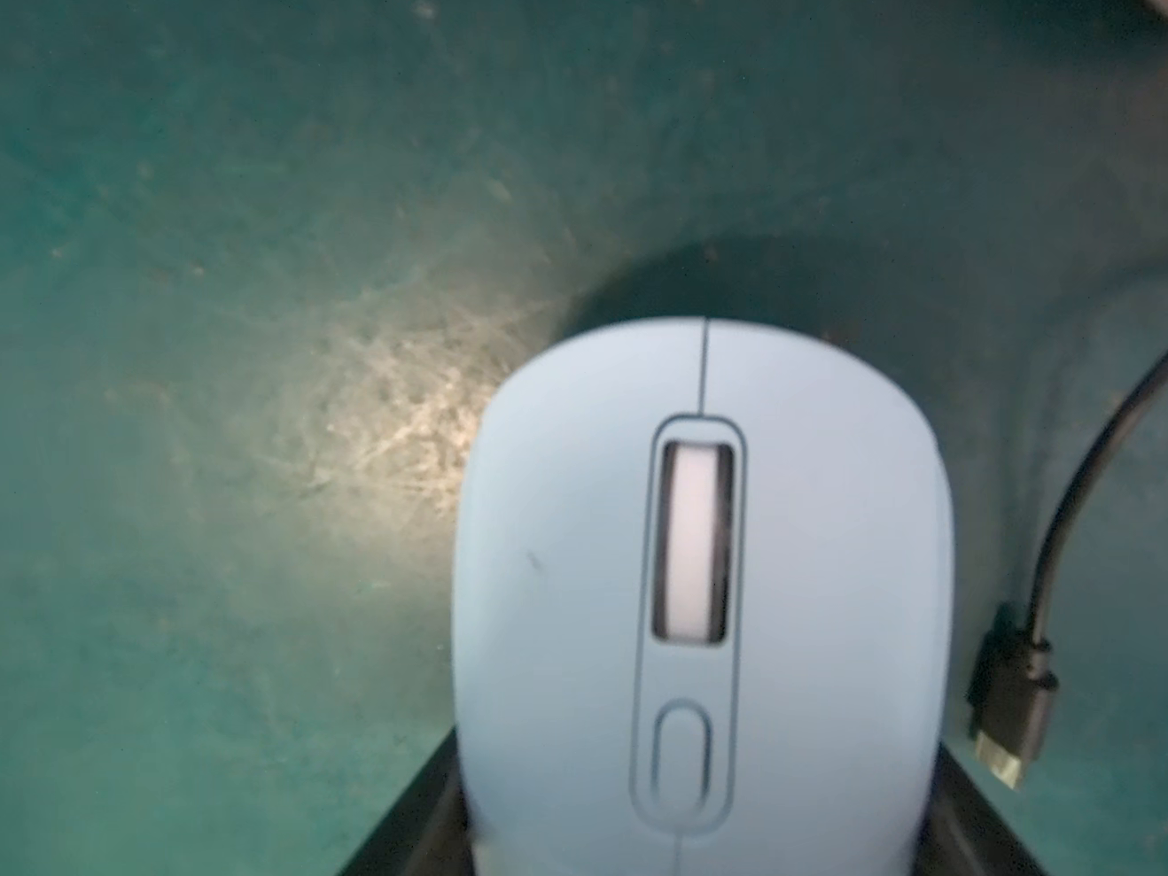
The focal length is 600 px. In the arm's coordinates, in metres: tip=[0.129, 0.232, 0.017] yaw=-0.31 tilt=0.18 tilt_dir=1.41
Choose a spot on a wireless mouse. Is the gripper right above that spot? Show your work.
Wireless mouse: at (699, 588)
Spot straight below the gripper: (678, 688)
Error right in the picture: about 0.003 m
Error up in the picture: about 0.039 m
Picture right, in the arm's axes = (cos(yaw), sin(yaw)) = (cos(-0.31), sin(-0.31)) = (0.952, -0.305)
Picture up, in the arm's axes = (-sin(yaw), cos(yaw)) = (0.305, 0.952)
Move = error right * picture right + error up * picture up = 0.003 * (0.952, -0.305) + 0.039 * (0.305, 0.952) = (0.015, 0.036) m
Target = tip + move = (0.129, 0.232) + (0.015, 0.036) = (0.144, 0.268) m
Distance to move = sqrt(0.015^2 + 0.036^2) = 0.039 m
Lined up (within 0.02 m)? 0.039 >= 0.02, so no
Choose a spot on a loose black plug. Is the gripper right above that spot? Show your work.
Loose black plug: at (1011, 698)
Spot straight below the gripper: (678, 688)
Error right in the picture: about 0.059 m
Error up in the picture: about 0.001 m
Picture right, in the arm's axes = (cos(yaw), sin(yaw)) = (cos(-0.31), sin(-0.31)) = (0.952, -0.305)
Picture up, in the arm's axes = (-sin(yaw), cos(yaw)) = (0.305, 0.952)
Move = error right * picture right + error up * picture up = 0.059 * (0.952, -0.305) + 0.001 * (0.305, 0.952) = (0.056, -0.017) m
Target = tip + move = (0.129, 0.232) + (0.056, -0.017) = (0.185, 0.215) m
Distance to move = sqrt(0.056^2 + (-0.017)^2) = 0.059 m
Lined up (within 0.02 m)? 0.059 >= 0.02, so no
